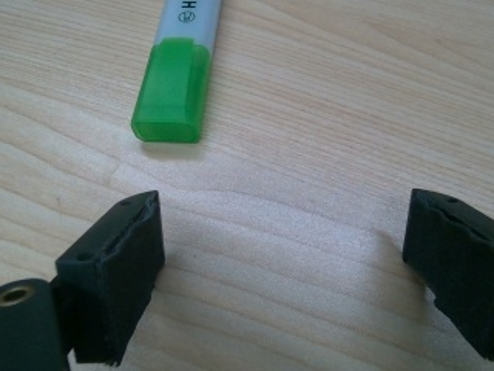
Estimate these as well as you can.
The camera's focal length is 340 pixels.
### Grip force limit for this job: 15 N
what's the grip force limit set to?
The grip force limit is 15 N.

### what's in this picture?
It's a close view of a pale wood-grain surface with a green-capped, light-bodied marker near the top and a dark gripper finger on each side.

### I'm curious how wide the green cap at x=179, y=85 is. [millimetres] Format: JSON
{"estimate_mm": 23}

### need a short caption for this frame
A capped highlighter lies on a wood-grain surface in front of two black gripper fingers.

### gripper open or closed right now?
It's open, with a wide gap between the two fingers.

